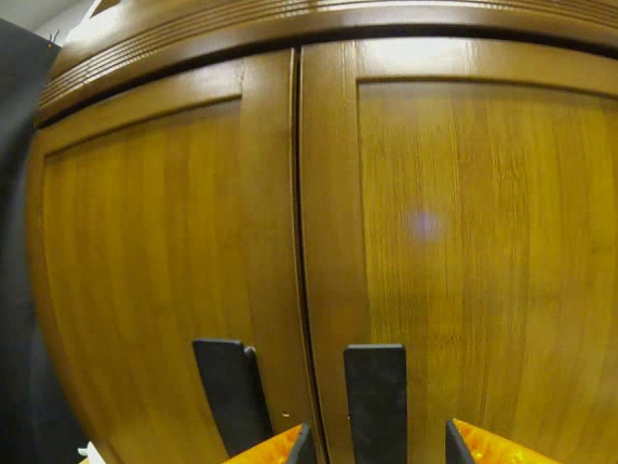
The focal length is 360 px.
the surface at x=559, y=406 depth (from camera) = 154 millimetres.
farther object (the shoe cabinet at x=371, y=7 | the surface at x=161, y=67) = The surface at x=161, y=67.
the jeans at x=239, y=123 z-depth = Not visible.
